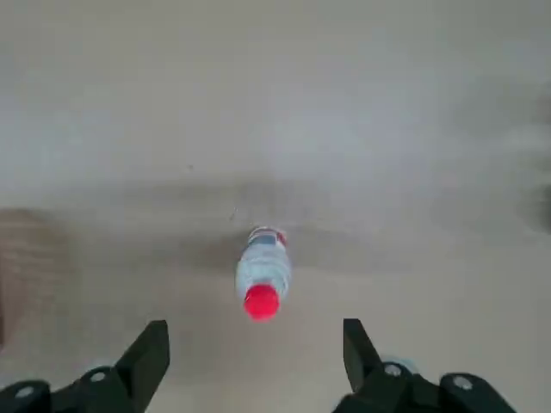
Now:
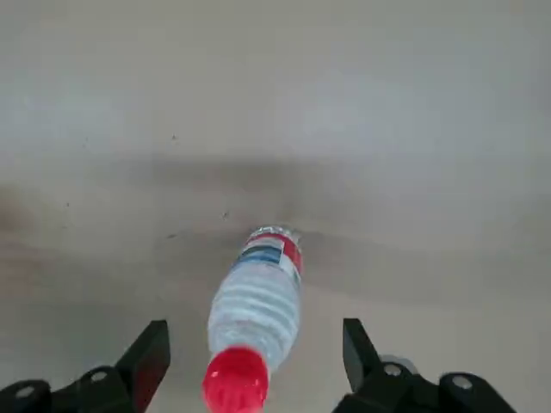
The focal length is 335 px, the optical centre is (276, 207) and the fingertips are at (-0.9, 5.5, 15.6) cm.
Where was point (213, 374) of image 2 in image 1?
[247, 298]
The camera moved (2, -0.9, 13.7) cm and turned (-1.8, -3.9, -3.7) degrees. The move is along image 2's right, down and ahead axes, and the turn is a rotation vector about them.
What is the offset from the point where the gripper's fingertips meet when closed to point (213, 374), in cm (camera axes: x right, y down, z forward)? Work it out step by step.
Match in image 1: (247, 298)
Lens distortion: small
With the camera's turn undone = (247, 298) rotated by (1.8, 3.9, 3.7) degrees = (265, 285)
Disparity in y = 285 − 374 = -89 px
Pixels from centre = 285 − 207 = 78 px
Depth = (focal length × move down − pixels from centre × move ahead) ÷ disparity = (335 × (-0.9) − 78 × 13.7) ÷ (-89) = (-301.5 − 1068.6) ÷ (-89) = -1370.1 ÷ (-89) = 15.4 cm
Right of the camera = (x − centre x) × depth ÷ focal length = (213 − 276) × 15.4 ÷ 335 = -2.9 cm
Down from the camera = (y − centre y) × depth ÷ focal length = (374 − 207) × 15.4 ÷ 335 = 7.7 cm
Offset = (right, down, depth) − fingertips = (-2.9, 7.7, 15.4) − (-0.9, 5.5, 15.6) = (-2.0, 2.2, -0.2) cm
If I closed now, would that point be between the fingertips? no
